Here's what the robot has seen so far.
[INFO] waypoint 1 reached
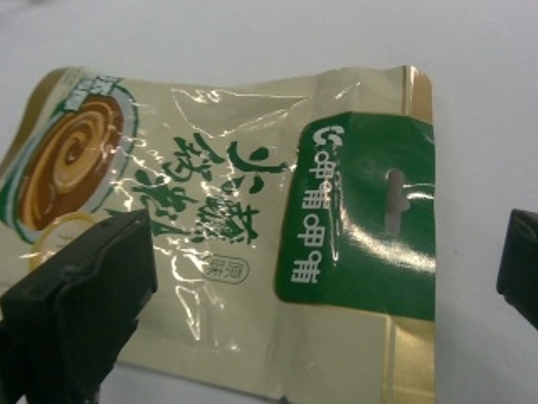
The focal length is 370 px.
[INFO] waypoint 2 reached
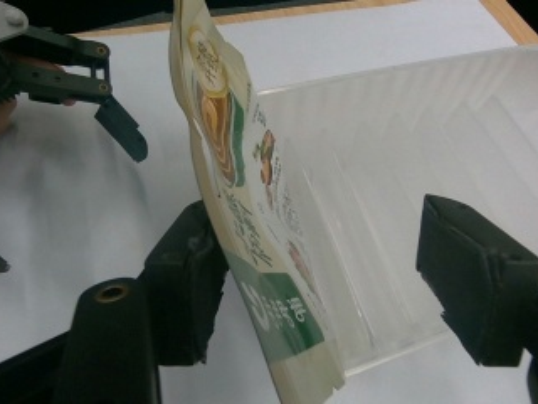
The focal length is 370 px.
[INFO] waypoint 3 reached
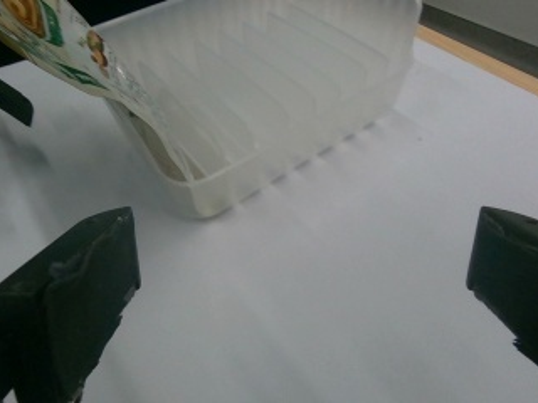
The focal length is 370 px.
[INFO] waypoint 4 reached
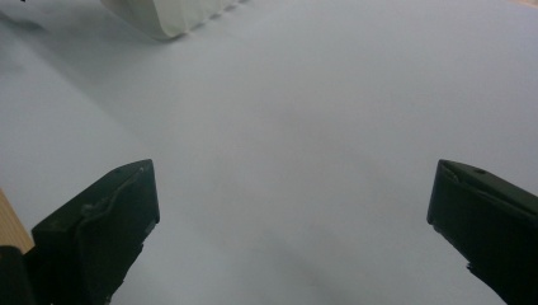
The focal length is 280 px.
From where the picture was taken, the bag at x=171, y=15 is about 11 in away.
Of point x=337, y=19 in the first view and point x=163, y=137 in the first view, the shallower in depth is point x=163, y=137 in the first view.
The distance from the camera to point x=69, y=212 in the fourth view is 2 in.
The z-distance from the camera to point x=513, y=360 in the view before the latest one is 8 in.
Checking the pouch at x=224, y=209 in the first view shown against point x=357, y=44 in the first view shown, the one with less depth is the pouch at x=224, y=209 in the first view shown.
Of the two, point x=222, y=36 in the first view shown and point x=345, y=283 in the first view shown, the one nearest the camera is point x=345, y=283 in the first view shown.
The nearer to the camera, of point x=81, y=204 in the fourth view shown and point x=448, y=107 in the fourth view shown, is point x=81, y=204 in the fourth view shown.
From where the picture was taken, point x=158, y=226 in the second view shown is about 10 in away.
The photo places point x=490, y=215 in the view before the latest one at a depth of 3 in.
